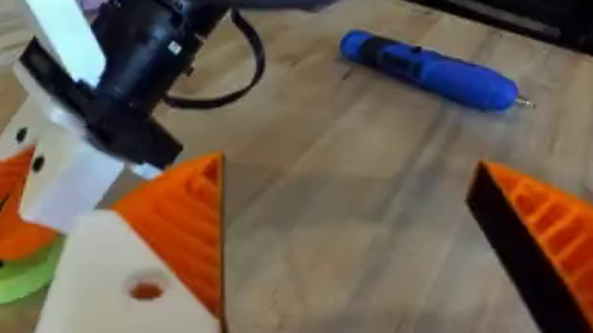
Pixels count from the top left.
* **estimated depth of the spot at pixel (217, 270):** 0.120 m.
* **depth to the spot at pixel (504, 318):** 0.422 m.
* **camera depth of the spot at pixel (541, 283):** 0.144 m.
